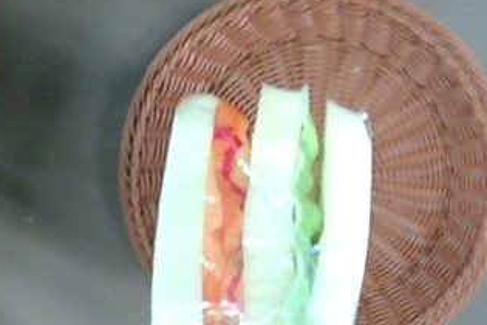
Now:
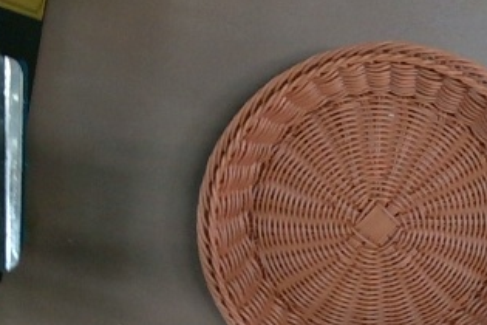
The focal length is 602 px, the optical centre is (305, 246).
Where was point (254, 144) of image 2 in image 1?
[205, 60]
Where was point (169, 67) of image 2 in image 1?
out of view
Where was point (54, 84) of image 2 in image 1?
out of view
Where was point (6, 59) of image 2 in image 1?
out of view
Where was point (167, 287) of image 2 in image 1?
[85, 189]
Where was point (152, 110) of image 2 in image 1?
out of view
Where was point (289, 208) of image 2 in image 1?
hidden
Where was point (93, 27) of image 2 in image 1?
out of view
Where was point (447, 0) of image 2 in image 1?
out of view
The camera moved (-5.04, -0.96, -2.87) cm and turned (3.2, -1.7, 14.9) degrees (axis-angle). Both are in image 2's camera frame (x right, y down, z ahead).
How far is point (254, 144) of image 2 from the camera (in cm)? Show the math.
Same point in image 1: (205, 60)
Lens distortion: small
Corrected for the turn = (205, 60) rotated by (-3.2, 1.7, -14.9) degrees = (185, 126)
Shift in x = 185 - 254 = -69 px
Pixels from centre = 185 - 305 = -120 px
Depth = (focal length * move right - pixels from centre * move ahead) / shift = (602 * (-5.04) - (-120) * (-2.87)) / (-69) = (-3034.08 - 344.4) / (-69) = -3378.48 / (-69) = 49.0 cm
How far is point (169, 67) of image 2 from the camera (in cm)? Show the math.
Same point in image 1: out of view, so can't triangulate
Depth by eye ~ 50.6 cm
